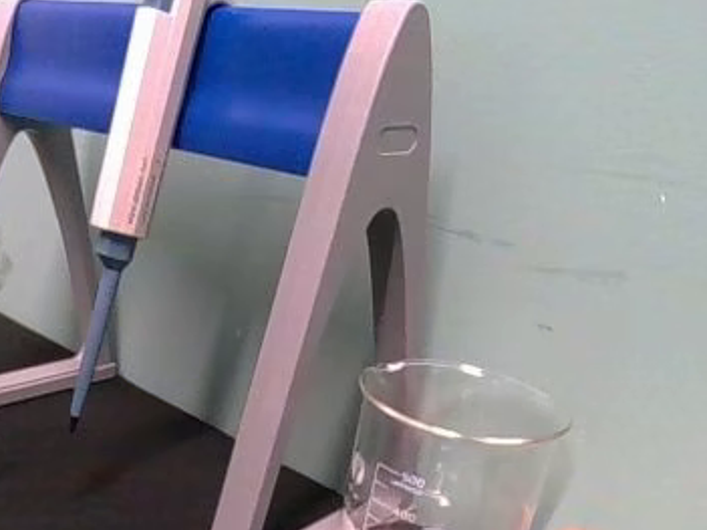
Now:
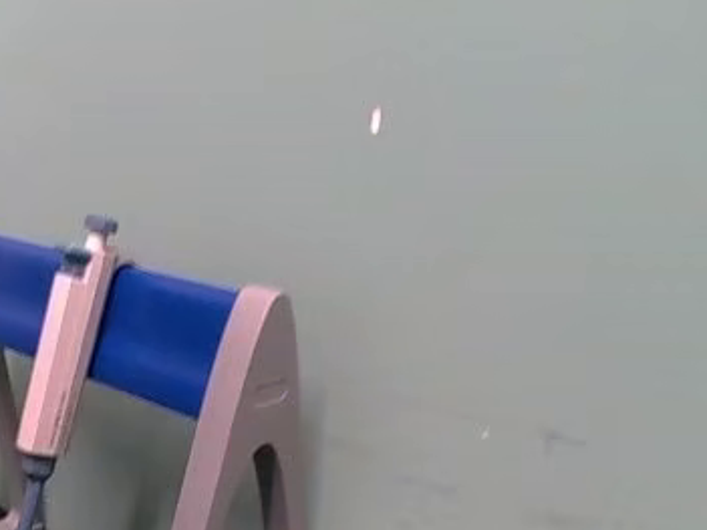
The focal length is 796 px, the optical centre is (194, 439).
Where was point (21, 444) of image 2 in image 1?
[94, 225]
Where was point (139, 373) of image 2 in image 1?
[236, 131]
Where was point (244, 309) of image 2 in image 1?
[371, 25]
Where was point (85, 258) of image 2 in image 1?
out of view
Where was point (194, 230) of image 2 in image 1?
out of view
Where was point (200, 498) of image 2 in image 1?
[308, 267]
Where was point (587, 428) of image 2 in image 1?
out of view
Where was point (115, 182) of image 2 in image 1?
out of view
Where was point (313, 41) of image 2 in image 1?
out of view
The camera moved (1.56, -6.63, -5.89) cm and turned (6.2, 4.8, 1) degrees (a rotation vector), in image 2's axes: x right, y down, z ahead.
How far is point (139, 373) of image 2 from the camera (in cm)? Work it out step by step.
In image 1: (236, 131)
Lens distortion: small
Corrected for the turn = (236, 131) rotated by (-6.2, -4.8, -1) degrees = (164, 227)
Shift in y = 227 - 373 = -146 px
Pixels from centre = 227 - 439 = -212 px
Depth = (focal length * move down - pixels from centre * move ahead) / shift = (796 * (-6.63) - (-212) * (-5.89)) / (-146) = (-5277.48 - 1248.68) / (-146) = -6526.16 / (-146) = 44.7 cm
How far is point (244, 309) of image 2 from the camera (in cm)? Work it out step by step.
In image 1: (371, 25)
Lens distortion: small
Corrected for the turn = (371, 25) rotated by (-6.2, -4.8, -1) degrees = (289, 132)
Shift in y = 132 - 309 = -177 px
Pixels from centre = 132 - 439 = -307 px
Depth = (focal length * move down - pixels from centre * move ahead) / shift = (796 * (-6.63) - (-307) * (-5.89)) / (-177) = (-5277.48 - 1808.23) / (-177) = -7085.71 / (-177) = 40.0 cm
